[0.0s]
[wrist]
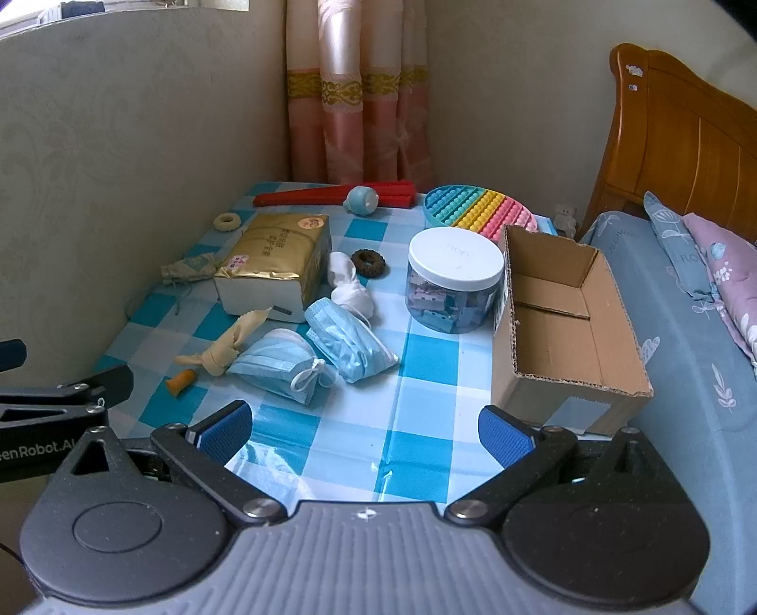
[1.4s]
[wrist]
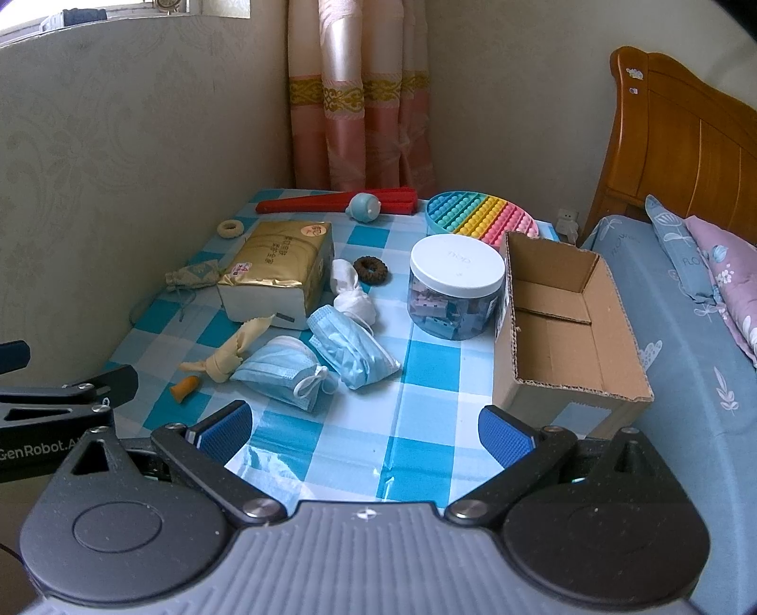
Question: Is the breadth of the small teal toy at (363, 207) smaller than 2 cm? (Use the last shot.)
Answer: Nope.

